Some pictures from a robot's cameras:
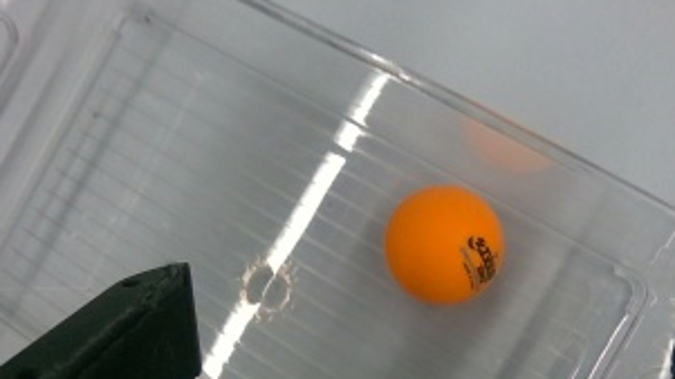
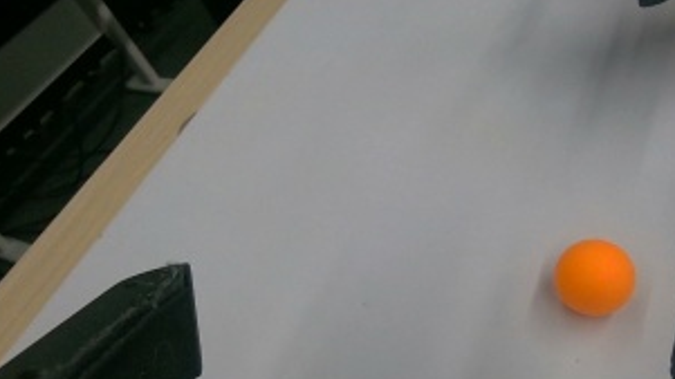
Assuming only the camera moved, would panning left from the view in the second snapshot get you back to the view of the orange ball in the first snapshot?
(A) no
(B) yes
A
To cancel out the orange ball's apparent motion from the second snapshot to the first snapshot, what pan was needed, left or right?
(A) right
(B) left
B
